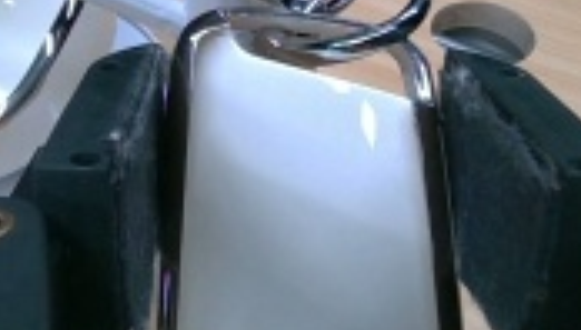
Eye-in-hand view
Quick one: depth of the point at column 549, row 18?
14.5 inches
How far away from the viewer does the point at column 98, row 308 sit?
3.0 inches
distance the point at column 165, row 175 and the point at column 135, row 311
0.7 inches
